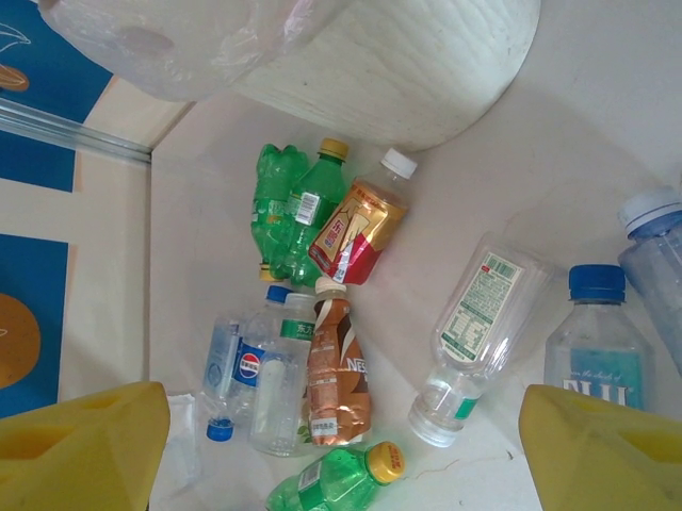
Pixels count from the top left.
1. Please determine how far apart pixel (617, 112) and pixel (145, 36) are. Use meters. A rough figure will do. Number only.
0.31
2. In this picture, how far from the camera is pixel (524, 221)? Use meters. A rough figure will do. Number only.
0.33
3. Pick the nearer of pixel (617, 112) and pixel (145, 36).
pixel (145, 36)
